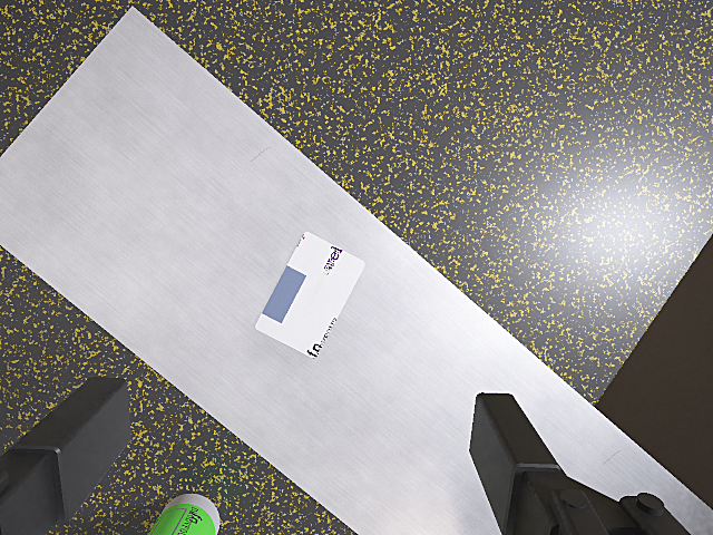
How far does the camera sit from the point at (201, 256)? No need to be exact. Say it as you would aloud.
thirty-six centimetres
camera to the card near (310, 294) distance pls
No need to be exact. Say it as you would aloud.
thirty-six centimetres
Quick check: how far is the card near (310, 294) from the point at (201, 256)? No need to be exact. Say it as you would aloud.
nine centimetres
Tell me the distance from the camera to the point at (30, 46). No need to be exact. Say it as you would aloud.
thirty-five centimetres
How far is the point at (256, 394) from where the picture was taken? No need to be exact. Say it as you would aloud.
thirty-six centimetres
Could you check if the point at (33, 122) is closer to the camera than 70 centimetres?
yes
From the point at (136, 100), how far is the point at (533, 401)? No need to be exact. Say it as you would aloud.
thirty-nine centimetres
